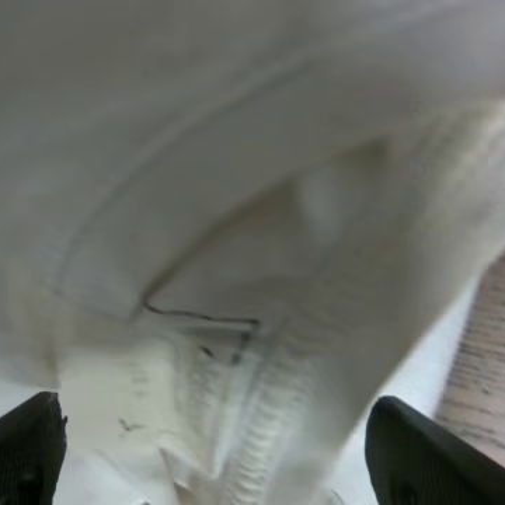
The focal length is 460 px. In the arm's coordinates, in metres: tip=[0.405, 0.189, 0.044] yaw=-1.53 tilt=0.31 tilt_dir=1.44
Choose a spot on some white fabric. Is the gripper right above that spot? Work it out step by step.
White fabric: at (160, 208)
Spot straight below the gripper: (262, 311)
Offset right in the image ≈ -0.032 m
Offset up in the image ≈ 0.029 m
Image right, in the arm's axes = (cos(yaw), sin(yaw)) = (cos(-1.53), sin(-1.53)) = (0.041, -0.999)
Image up, in the arm's axes = (-sin(yaw), cos(yaw)) = (0.999, 0.041)
Move = offset right × image right + offset up × image up = -0.032 × (0.041, -0.999) + 0.029 × (0.999, 0.041) = (0.028, 0.033) m
Target = tip + move = (0.405, 0.189) + (0.028, 0.033) = (0.433, 0.222) m
Distance to move = √(0.028² + 0.033²) = 0.043 m
Lined up (within 0.02 m)? 0.043 ≥ 0.02, so no
